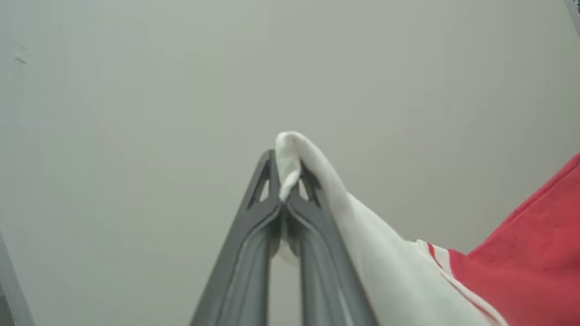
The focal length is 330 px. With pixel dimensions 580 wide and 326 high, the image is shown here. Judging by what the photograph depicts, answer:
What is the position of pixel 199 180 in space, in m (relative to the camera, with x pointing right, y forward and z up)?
(-0.154, 0.552, -0.029)

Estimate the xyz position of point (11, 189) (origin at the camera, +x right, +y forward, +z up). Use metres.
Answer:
(-0.466, 0.511, -0.046)

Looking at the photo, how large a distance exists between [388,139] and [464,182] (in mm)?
163

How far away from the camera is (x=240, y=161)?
56.1 centimetres

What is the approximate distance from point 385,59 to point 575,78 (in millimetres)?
401

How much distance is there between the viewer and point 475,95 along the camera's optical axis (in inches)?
24.48

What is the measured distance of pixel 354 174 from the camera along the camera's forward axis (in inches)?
23.23

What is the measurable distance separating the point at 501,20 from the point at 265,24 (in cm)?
46.3

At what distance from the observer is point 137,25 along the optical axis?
1.760 feet

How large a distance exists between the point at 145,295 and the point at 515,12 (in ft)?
2.834

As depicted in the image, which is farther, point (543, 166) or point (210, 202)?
point (543, 166)

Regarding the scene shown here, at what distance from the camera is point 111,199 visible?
0.533m

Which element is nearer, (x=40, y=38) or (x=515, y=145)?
(x=40, y=38)

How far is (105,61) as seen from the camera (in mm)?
530

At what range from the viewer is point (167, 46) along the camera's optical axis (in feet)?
1.784

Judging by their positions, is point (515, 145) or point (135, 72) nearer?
point (135, 72)

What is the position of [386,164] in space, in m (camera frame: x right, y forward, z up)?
(0.174, 0.598, -0.002)

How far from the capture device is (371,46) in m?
0.593

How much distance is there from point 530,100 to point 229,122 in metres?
0.578

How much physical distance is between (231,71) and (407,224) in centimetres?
41.6

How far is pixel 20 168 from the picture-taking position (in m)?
0.512
